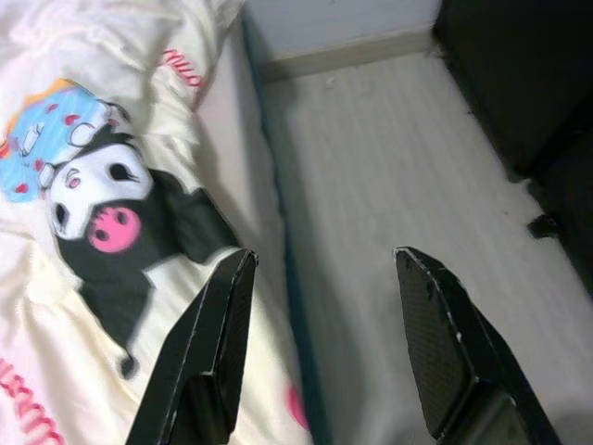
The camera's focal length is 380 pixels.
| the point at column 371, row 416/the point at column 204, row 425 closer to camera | point at column 204, row 425 |
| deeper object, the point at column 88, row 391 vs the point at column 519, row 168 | point at column 519, row 168 |
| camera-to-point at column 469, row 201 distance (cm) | 86.6 |
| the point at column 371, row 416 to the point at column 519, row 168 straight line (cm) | 58.6 |
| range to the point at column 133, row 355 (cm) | 31.3 |
